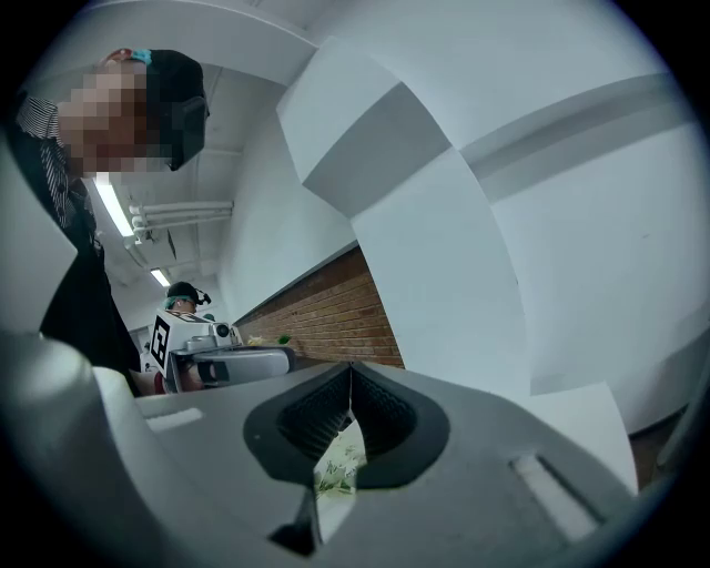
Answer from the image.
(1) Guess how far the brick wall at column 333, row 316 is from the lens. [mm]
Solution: I'd estimate 996 mm.
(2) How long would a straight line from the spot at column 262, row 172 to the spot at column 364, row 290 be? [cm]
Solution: 108.3 cm
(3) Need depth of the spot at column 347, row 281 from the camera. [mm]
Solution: 850 mm from the camera.
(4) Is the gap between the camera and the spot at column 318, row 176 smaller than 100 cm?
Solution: yep
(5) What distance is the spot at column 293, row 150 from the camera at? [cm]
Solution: The camera is 43.6 cm from the spot at column 293, row 150.
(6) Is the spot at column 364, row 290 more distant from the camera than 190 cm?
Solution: nope
